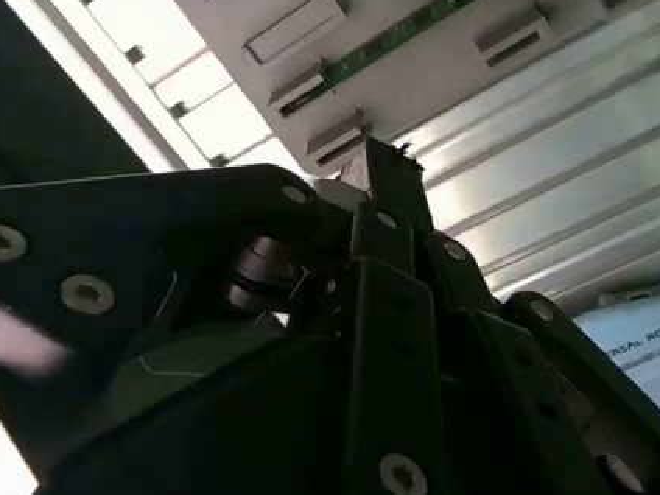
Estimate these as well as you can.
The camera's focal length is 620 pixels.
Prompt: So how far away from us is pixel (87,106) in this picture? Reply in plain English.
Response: 122.6 cm or so.

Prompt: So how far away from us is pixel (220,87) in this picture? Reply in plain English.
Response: 35.8 cm or so.

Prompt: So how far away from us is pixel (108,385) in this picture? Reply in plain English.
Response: 7.5 cm or so.

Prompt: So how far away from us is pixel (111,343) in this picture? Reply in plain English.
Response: 7.0 cm or so.

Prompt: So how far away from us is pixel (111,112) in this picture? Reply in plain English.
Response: 36.8 cm or so.

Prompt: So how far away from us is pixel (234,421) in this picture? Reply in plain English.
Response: 7.1 cm or so.

